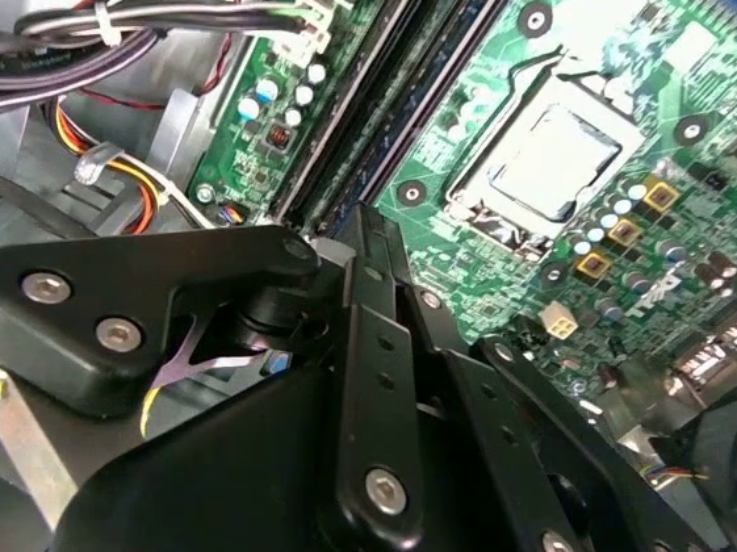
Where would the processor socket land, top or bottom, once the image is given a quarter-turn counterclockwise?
top
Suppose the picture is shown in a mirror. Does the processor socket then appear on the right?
no
